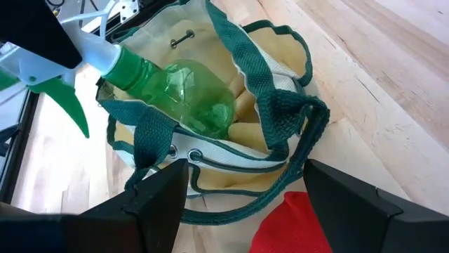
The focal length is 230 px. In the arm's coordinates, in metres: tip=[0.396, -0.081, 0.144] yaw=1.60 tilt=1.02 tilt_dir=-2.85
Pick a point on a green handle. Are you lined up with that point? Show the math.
Green handle: at (281, 115)
Going straight down, the gripper lands at: (288, 219)
Gap right in the image ≈ 0.020 m, ignoring height (the point only appears left of the landing spot because of the viewpoint)
Gap up in the image ≈ 0.027 m
Image right, in the arm's axes = (cos(yaw), sin(yaw)) = (cos(1.60), sin(1.60)) = (-0.029, 1.000)
Image up, in the arm's axes = (-sin(yaw), cos(yaw)) = (-1.000, -0.029)
Move = gap right × image right + gap up × image up = 0.020 × (-0.029, 1.000) + 0.027 × (-1.000, -0.029) = (-0.028, 0.019) m
Goal = tip + move = (0.396, -0.081) + (-0.028, 0.019) = (0.368, -0.062) m
Distance to move = √((-0.028)² + 0.019²) = 0.034 m
Lined up (within 0.02 m)? 0.034 ≥ 0.02, so no
